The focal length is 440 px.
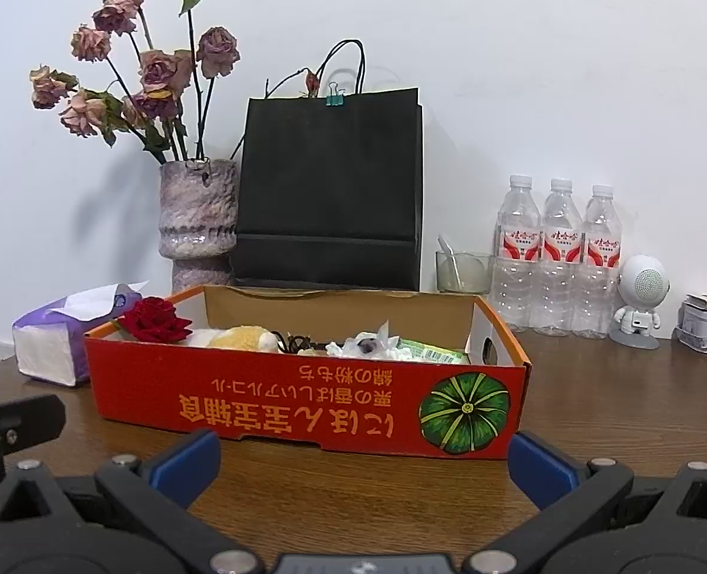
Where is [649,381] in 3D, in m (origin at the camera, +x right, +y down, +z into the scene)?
(0.337, 0.101, 0.412)

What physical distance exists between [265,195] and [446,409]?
42.9 cm

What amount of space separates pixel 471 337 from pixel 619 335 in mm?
280

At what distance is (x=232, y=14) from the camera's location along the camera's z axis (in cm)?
67.4

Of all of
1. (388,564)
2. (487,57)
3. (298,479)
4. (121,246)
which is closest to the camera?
(388,564)

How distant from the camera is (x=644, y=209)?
0.578m

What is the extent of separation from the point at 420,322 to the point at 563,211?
11.21 inches

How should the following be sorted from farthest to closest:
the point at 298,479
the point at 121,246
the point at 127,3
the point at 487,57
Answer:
the point at 121,246, the point at 487,57, the point at 127,3, the point at 298,479

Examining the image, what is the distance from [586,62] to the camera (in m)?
0.561

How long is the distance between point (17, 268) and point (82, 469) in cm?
96.3

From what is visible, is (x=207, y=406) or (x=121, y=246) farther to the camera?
(x=121, y=246)

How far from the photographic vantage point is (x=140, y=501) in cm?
6.6

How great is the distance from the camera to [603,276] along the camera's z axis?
0.562 metres

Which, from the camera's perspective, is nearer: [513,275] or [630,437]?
[630,437]

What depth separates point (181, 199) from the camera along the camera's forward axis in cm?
60.8

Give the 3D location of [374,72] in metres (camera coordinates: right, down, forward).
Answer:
(0.031, -0.343, 0.643)

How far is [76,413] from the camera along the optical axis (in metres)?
0.318

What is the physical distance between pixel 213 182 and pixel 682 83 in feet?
2.536

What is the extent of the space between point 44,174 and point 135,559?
109.4 cm

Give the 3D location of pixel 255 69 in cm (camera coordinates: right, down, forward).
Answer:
(-16.8, -37.6, 68.2)

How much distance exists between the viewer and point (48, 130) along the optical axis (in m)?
0.812

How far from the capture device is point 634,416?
1.079 feet

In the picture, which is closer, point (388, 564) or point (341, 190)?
point (388, 564)
